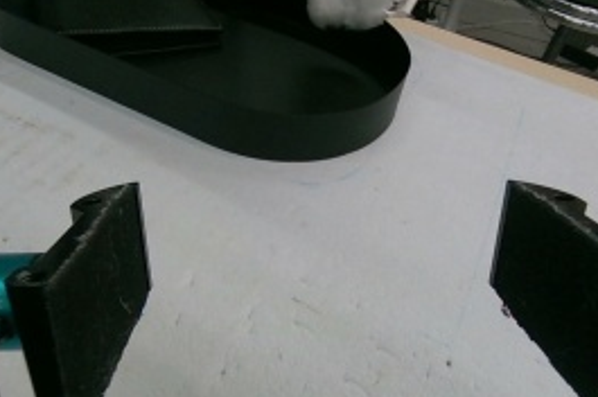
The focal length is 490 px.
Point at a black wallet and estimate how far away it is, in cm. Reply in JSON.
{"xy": [134, 12], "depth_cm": 31.6}
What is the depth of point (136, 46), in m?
0.304
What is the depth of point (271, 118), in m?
0.241
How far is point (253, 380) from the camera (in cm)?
17.7
